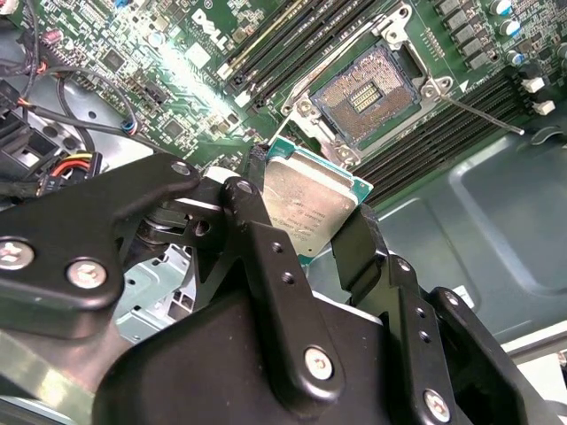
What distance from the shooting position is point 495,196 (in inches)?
9.27

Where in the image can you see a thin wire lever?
[484, 115]

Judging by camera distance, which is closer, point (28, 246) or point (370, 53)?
point (28, 246)

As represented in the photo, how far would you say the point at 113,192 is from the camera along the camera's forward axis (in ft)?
0.286

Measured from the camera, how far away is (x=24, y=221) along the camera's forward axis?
0.224ft

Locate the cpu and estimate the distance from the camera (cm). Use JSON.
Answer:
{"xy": [303, 206], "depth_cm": 15.3}

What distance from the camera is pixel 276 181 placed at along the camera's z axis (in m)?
0.146

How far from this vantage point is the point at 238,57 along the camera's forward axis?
22.9 cm

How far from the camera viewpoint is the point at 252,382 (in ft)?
0.208

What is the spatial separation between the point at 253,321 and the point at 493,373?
0.066 meters

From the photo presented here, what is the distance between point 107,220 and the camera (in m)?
0.078

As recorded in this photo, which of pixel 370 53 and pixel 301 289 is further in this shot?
pixel 370 53

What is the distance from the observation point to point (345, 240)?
153 mm

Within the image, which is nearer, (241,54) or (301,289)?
(301,289)

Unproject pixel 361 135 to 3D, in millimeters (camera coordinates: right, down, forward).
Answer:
(59, -55, 257)

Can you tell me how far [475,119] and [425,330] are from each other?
21.3 cm

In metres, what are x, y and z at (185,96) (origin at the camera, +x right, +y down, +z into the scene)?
(-0.068, -0.080, 0.247)

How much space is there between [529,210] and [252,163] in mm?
180

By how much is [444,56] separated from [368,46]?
0.168ft
